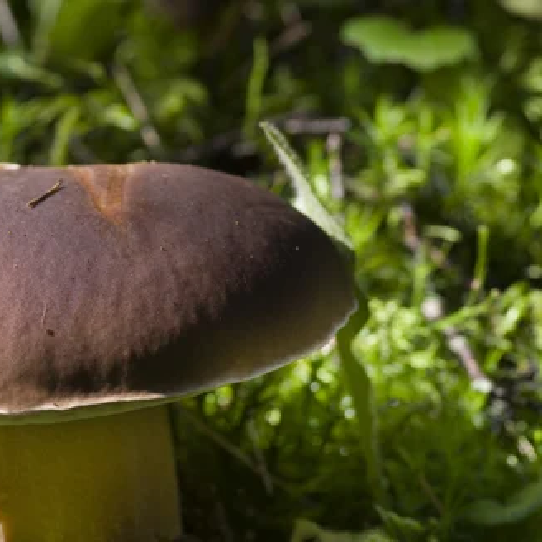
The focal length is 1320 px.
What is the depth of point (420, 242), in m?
0.336
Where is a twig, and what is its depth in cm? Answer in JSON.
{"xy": [438, 308], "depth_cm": 31.1}
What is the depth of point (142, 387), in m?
0.185
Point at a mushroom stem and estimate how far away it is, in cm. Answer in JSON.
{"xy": [63, 496], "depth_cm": 21.7}
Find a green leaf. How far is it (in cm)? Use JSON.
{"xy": [354, 323], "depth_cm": 22.7}
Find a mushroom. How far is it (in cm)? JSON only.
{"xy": [53, 337], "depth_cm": 18.5}
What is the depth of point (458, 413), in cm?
26.7
